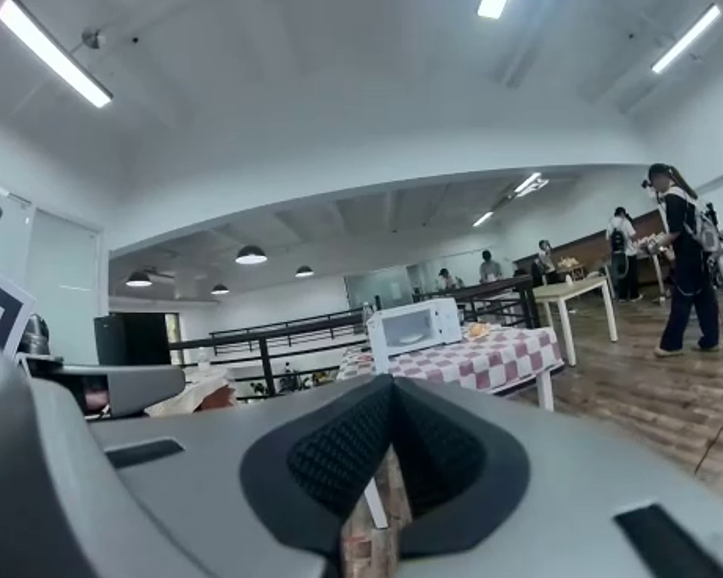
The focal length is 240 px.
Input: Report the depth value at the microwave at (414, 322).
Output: Approximately 1.428 meters.
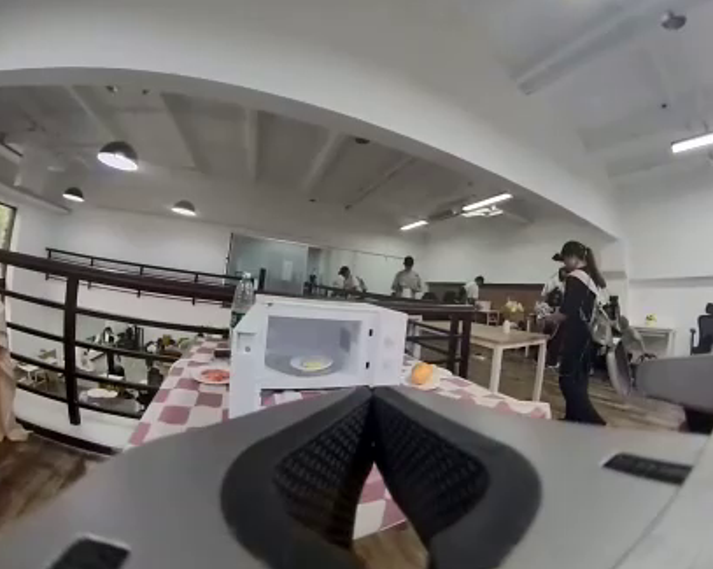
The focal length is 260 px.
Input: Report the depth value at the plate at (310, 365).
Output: Approximately 0.846 meters.
